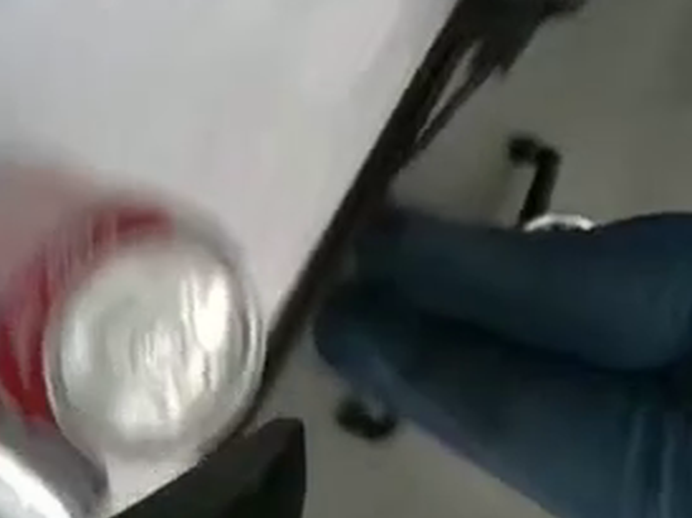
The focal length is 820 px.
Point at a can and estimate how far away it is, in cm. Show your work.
Pixel: (92, 299)
Opposite edges: (51, 422), (121, 195)
Size in the image = sqrt((121 - 51)**2 + (422 - 195)**2) = 238 px
Actual size ~ 5.4 cm
Distance from the camera = focal length * actual size / size in the image = 820 * 5.4 / 238 = 18.6 cm
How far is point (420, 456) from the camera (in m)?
1.61
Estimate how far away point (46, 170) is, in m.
0.28
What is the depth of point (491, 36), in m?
0.37
